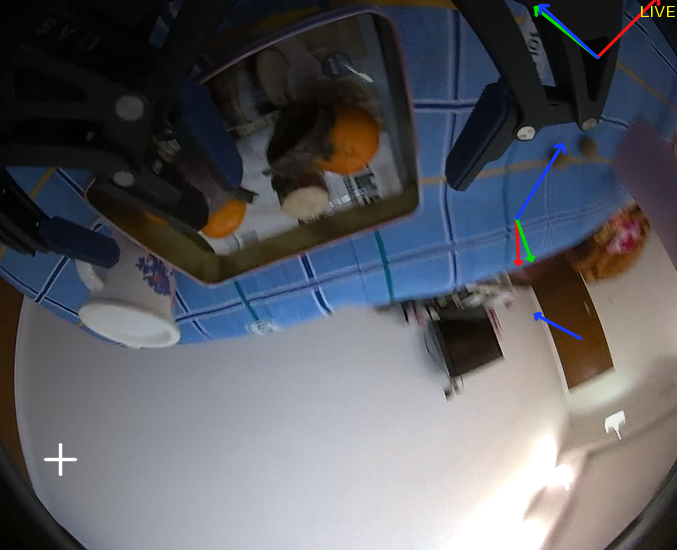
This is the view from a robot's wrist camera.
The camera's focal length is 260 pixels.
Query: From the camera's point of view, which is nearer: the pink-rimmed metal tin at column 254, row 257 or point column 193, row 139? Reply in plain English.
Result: Between the pink-rimmed metal tin at column 254, row 257 and point column 193, row 139, the one more in the foreground is point column 193, row 139.
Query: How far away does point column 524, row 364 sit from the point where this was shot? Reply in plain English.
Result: Relative to the camera, point column 524, row 364 sits at a depth of 226.3cm.
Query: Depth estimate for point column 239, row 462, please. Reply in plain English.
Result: Seen from the camera, point column 239, row 462 lies at a depth of 73.1cm.
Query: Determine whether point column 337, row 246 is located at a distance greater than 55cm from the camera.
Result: No
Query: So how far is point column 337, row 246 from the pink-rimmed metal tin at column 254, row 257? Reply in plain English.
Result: Straight-line distance, point column 337, row 246 to the pink-rimmed metal tin at column 254, row 257: 8.2cm.
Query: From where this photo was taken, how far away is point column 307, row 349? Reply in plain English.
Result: As far as I can tell, point column 307, row 349 is 120.7cm from the camera.
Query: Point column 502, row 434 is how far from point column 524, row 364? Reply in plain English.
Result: The Euclidean distance from point column 524, row 364 to point column 502, row 434 measures 106.4cm.
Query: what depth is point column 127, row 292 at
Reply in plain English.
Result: The estimated depth of point column 127, row 292 from the camera is 13.9cm.
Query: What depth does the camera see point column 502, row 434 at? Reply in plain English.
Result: The distance between the lens and point column 502, row 434 is 152.6cm.
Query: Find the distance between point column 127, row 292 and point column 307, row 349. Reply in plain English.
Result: The estimated distance from point column 307, row 349 to point column 127, row 292 is 114.5cm.
